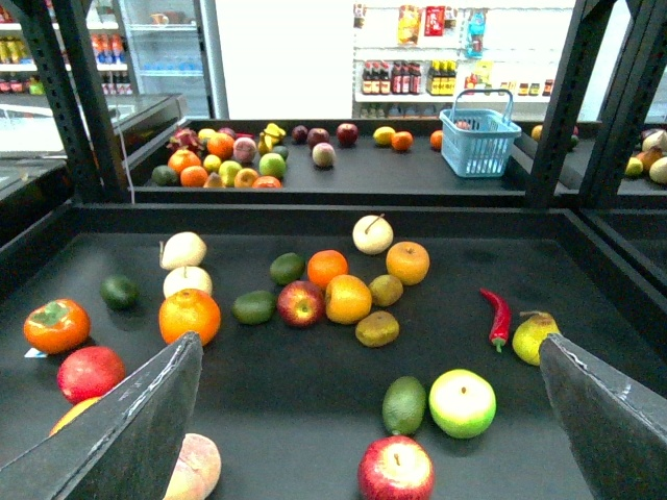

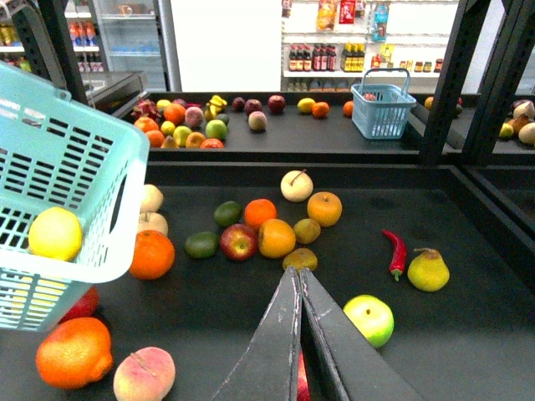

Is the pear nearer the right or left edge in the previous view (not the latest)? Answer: left
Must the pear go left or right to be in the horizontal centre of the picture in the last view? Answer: left
